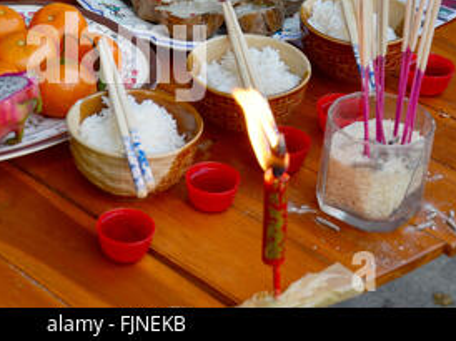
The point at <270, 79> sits 1.232 metres from the camera.
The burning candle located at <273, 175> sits 0.895 metres from the camera.
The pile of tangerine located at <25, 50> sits 1.274 metres from the camera.
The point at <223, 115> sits 1.226 metres from the camera.
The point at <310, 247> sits 1.101 metres from the camera.
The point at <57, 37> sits 1.312 metres from the camera.
